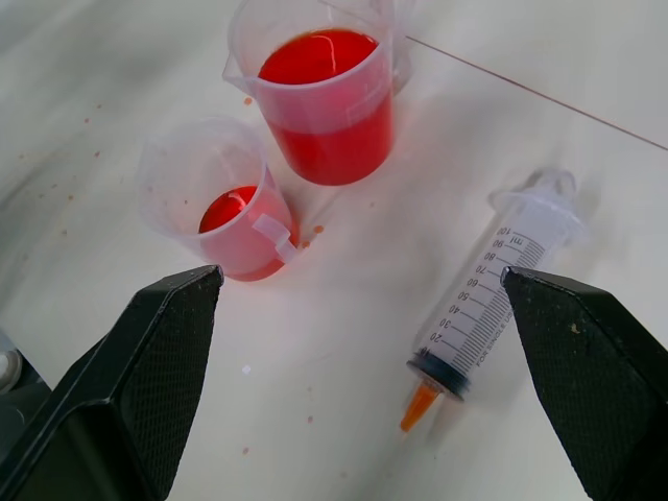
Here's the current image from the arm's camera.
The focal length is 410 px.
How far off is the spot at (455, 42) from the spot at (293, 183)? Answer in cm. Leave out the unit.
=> 18.3
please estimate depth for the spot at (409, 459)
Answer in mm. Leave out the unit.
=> 229
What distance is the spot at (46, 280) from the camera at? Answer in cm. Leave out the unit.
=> 32.5
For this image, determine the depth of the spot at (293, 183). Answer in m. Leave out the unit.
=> 0.315
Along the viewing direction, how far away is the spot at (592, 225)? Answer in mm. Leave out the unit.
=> 259
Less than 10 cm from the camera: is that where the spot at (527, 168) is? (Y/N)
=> N
